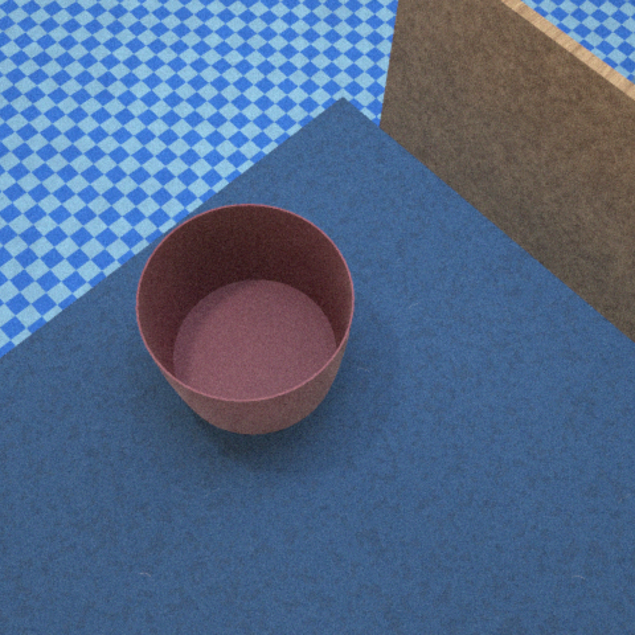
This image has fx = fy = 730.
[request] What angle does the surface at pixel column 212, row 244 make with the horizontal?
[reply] 87 deg.
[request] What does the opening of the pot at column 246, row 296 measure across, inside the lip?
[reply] 237 millimetres.
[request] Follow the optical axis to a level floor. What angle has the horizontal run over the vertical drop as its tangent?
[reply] 23 deg.
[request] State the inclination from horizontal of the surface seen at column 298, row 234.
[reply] 88 deg.
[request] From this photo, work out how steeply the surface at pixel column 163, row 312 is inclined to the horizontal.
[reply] 86 deg.
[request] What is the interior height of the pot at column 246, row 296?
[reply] 180 millimetres.
